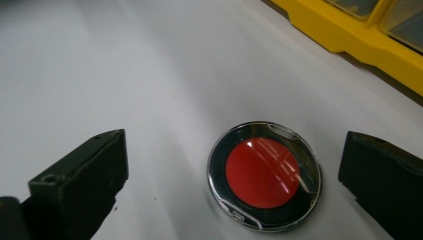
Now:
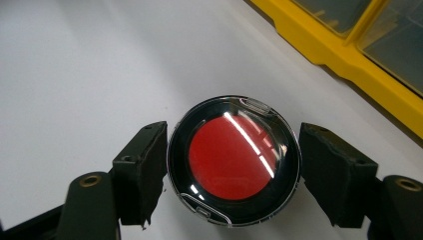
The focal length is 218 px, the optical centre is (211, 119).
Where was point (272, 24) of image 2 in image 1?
[286, 16]
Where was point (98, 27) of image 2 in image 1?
[112, 25]
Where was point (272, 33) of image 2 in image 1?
[286, 25]
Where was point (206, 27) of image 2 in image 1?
[217, 22]
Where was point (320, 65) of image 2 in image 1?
[339, 53]
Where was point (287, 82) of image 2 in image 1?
[303, 71]
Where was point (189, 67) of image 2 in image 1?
[199, 58]
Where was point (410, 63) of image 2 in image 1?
out of view
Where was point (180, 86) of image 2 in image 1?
[189, 76]
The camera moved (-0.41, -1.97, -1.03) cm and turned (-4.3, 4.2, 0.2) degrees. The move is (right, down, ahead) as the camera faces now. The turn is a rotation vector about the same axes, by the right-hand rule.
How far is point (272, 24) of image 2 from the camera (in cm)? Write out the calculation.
Same point in image 1: (286, 16)
Lens distortion: small
With the camera's turn undone = (286, 16) rotated by (4.3, -4.2, -0.2) degrees = (271, -2)
Shift in y = -2 - 24 = -26 px
Pixels from centre = -2 - 119 = -121 px
Depth = (focal length * move down - pixels from centre * move ahead) / shift = (218 * (-1.97) - (-121) * (-1.03)) / (-26) = (-429.46 - 124.63) / (-26) = -554.09 / (-26) = 21.3 cm
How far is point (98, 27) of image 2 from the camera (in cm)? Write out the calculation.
Same point in image 1: (112, 25)
Lens distortion: small
With the camera's turn undone = (112, 25) rotated by (4.3, -4.2, -0.2) degrees = (87, 1)
Shift in y = 1 - 27 = -26 px
Pixels from centre = 1 - 119 = -118 px
Depth = (focal length * move down - pixels from centre * move ahead) / shift = (218 * (-1.97) - (-118) * (-1.03)) / (-26) = (-429.46 - 121.54) / (-26) = -551 / (-26) = 21.2 cm
